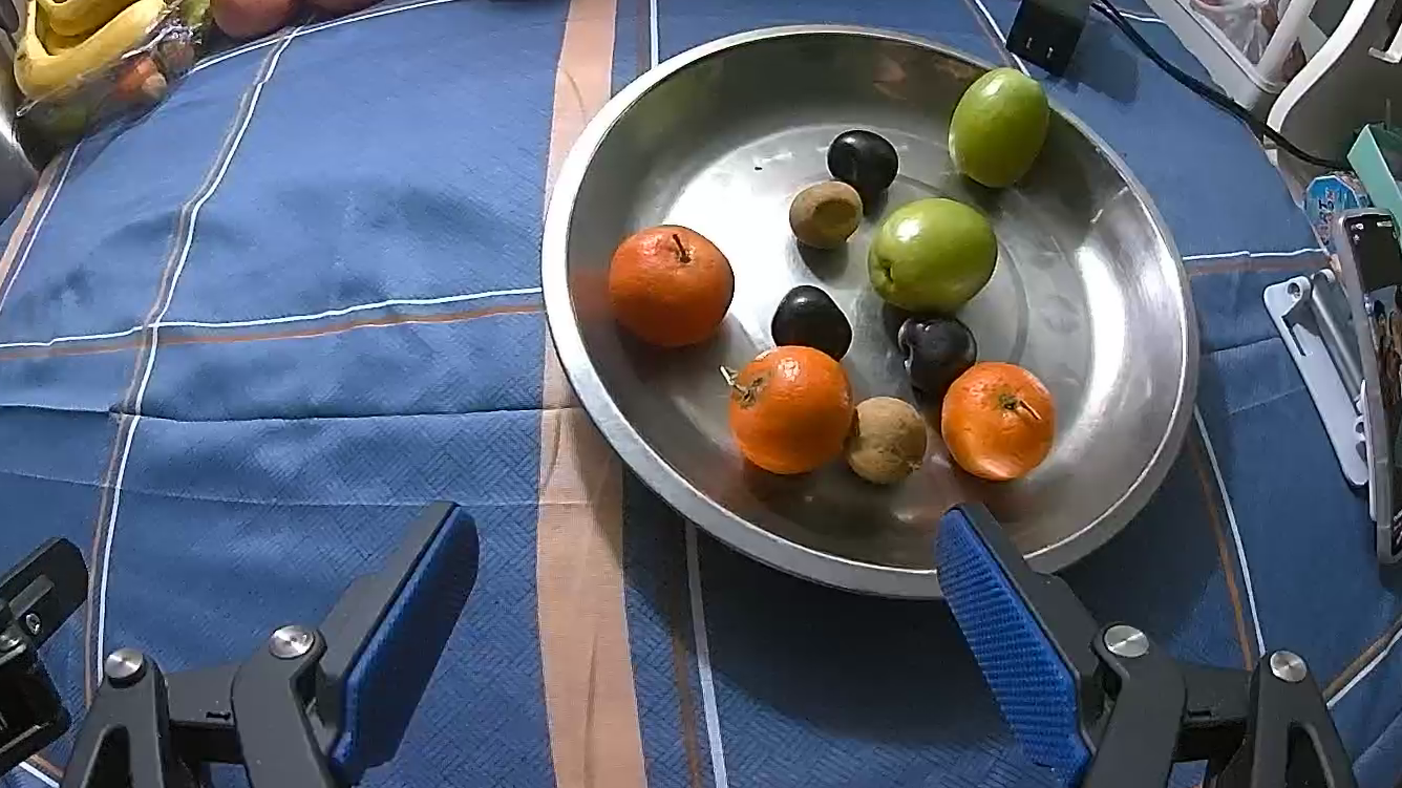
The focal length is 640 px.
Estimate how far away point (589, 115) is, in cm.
26.8
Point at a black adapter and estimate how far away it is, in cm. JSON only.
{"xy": [1052, 14], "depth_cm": 27.9}
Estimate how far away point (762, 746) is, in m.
0.151
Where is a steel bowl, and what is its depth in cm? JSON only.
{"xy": [714, 136], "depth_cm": 26.0}
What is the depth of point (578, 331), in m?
0.183
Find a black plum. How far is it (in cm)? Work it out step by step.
Position in the image: (807, 317)
Endpoints: (775, 310), (852, 329)
Size in pixels = sqrt((852 - 775)**2 + (329 - 310)**2) = 79 px
True size ~ 2.5 cm
Depth = focal length * true size / size in pixels = 640 * 2.5 / 79 = 20.3 cm
